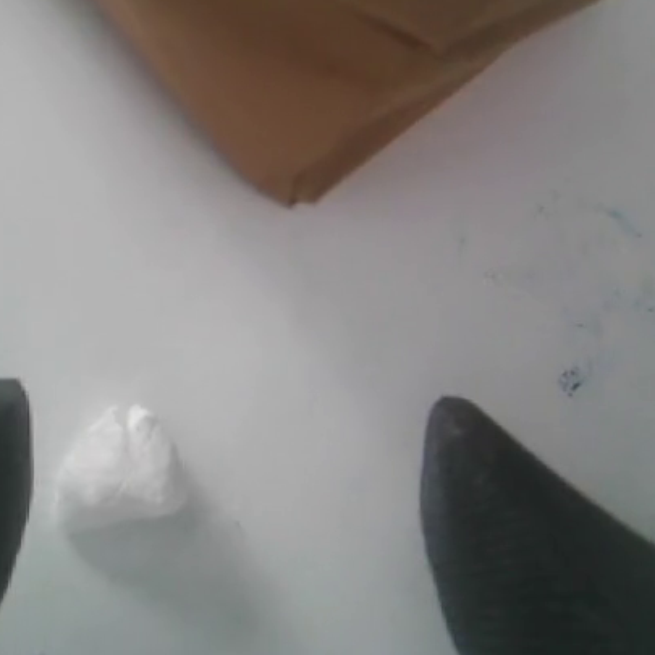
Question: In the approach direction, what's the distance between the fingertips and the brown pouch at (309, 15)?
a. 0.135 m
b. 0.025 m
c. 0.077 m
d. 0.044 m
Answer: b

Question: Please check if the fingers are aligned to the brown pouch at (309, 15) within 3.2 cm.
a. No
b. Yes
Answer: a

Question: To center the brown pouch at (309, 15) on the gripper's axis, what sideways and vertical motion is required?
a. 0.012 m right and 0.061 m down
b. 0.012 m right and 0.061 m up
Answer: b

